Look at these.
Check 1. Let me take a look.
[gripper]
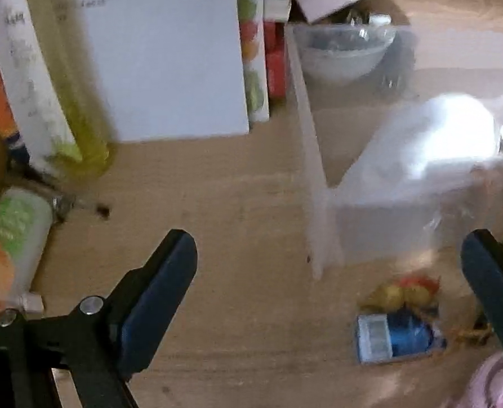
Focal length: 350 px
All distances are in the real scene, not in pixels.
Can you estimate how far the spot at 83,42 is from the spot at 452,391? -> About 32.0 centimeters.
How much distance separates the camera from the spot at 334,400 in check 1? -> About 15.2 centimeters.
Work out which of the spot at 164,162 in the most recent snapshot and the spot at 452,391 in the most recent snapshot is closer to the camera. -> The spot at 452,391 in the most recent snapshot.
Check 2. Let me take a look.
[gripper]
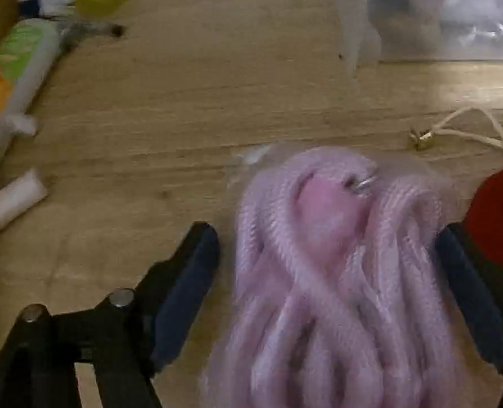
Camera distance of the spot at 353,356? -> About 9.1 centimeters.
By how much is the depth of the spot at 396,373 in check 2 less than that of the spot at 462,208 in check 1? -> 6.7 centimeters.
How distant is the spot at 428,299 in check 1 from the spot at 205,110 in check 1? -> About 20.4 centimeters.
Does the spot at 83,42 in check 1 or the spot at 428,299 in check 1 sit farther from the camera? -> The spot at 83,42 in check 1.
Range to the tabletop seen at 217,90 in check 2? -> About 16.7 centimeters.
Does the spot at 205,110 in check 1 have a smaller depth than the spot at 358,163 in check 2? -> No.
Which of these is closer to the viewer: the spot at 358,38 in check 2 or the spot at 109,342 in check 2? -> The spot at 109,342 in check 2.
